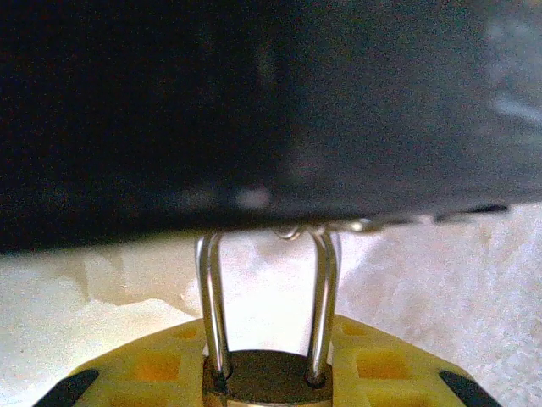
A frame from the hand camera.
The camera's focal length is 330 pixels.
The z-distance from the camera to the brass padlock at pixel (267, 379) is 0.07 m.
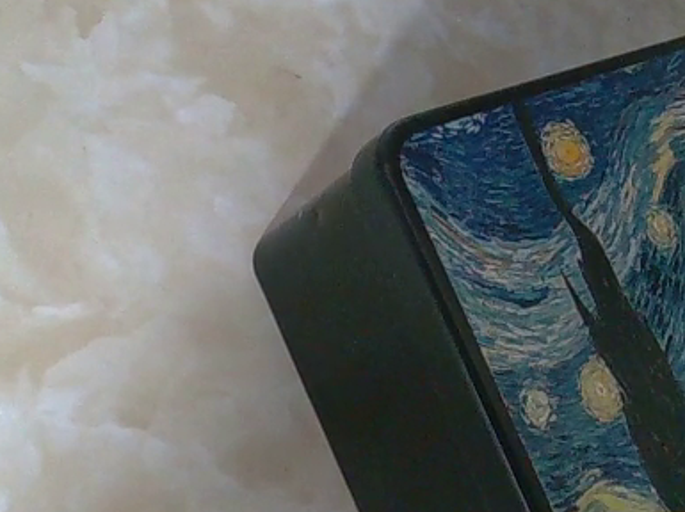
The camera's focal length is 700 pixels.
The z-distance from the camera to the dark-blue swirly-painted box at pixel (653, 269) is 0.20 m.
